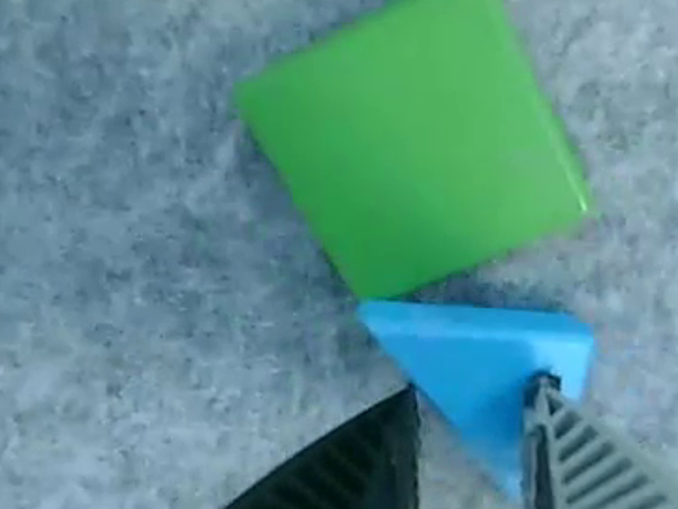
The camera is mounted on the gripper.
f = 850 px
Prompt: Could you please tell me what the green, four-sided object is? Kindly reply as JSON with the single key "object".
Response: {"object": "block"}

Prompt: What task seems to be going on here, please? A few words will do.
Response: Picking up or placing shaped blocks

Prompt: Tell me the distance from the viewpoint to point 560,425.
Response: 11.1cm.

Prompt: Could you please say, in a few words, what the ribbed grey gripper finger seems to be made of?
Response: Plastic or rubber

Prompt: Find the distance between point 228,136 and the blue triangle seen at 481,359.
Response: 4.8cm.

Prompt: camera to the blue triangle seen at 481,359 distance pls
Response: 11.8cm.

